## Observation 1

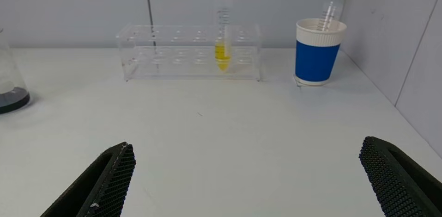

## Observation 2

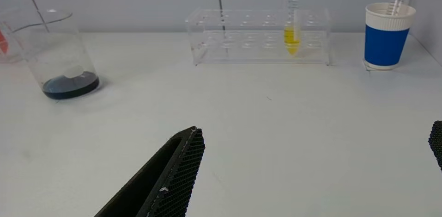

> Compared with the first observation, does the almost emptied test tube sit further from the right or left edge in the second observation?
Left
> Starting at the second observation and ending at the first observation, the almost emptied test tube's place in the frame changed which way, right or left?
Left
